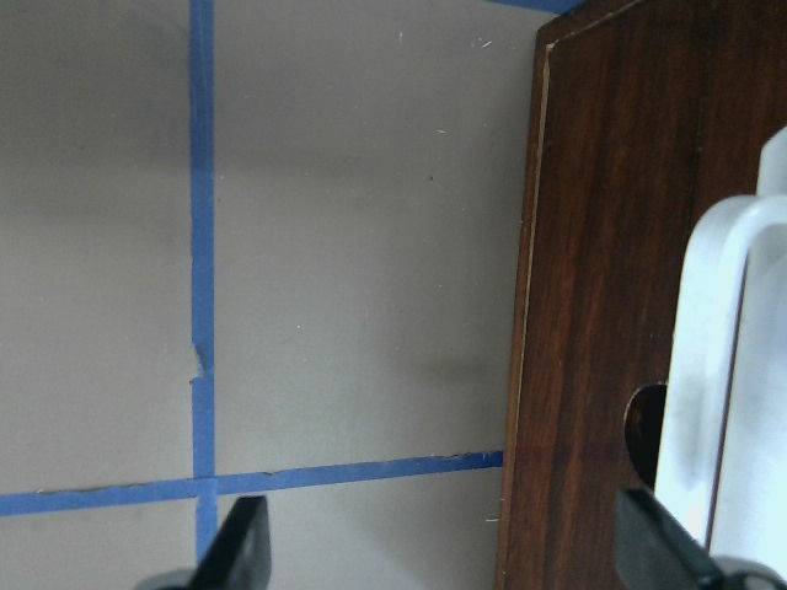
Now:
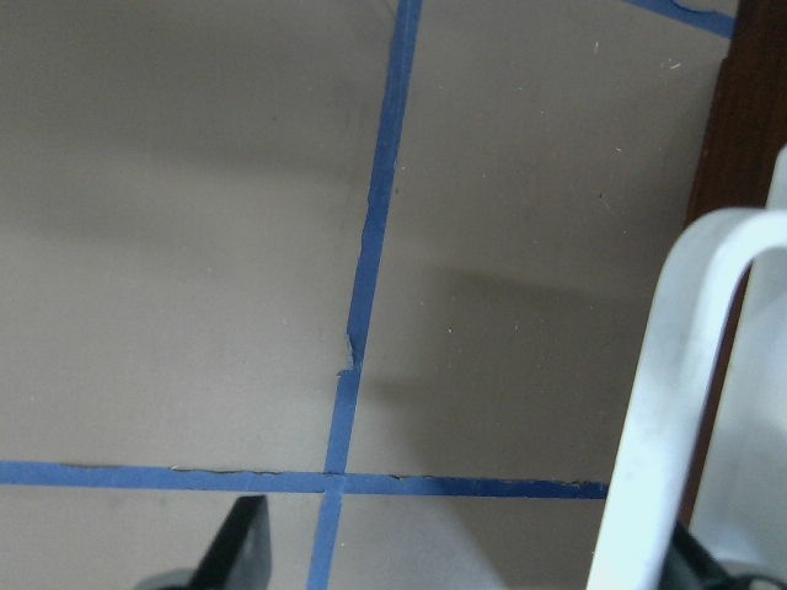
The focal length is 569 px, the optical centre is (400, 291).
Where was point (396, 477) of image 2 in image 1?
[269, 473]
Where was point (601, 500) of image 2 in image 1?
[489, 469]
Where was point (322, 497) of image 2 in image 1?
[196, 501]
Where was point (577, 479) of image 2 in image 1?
[457, 452]
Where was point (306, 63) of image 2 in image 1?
[104, 90]
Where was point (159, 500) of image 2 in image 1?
[30, 524]
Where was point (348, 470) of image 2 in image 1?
[218, 472]
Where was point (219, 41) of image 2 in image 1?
[11, 81]
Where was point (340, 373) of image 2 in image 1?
[191, 381]
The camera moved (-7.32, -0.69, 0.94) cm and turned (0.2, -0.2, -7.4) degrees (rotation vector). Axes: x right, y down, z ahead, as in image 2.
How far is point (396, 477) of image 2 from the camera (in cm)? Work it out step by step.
Same point in image 1: (269, 473)
Lens distortion: small
Without the rotation = (269, 473) rotated by (-0.2, 0.2, 7.4) degrees = (248, 457)
Disparity in x = 248 − 396 = -148 px
Pixels from centre = 248 − 400 = -152 px
Depth = (focal length × move right − pixels from centre × move ahead) ÷ disparity = (569 × (-7.32) − (-152) × 0.94) ÷ (-148) = (-4165.08 − (-142.88)) ÷ (-148) = -4022.2 ÷ (-148) = 27.2 cm
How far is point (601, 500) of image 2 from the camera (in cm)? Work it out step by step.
Same point in image 1: (489, 469)
Lens distortion: small
Without the rotation = (489, 469) rotated by (-0.2, 0.2, 7.4) degrees = (467, 481)
Disparity in x = 467 − 601 = -134 px
Pixels from centre = 467 − 400 = 67 px
Depth = (focal length × move right − pixels from centre × move ahead) ÷ disparity = (569 × (-7.32) − 67 × 0.94) ÷ (-134) = (-4165.08 − 62.98) ÷ (-134) = -4228.06 ÷ (-134) = 31.6 cm
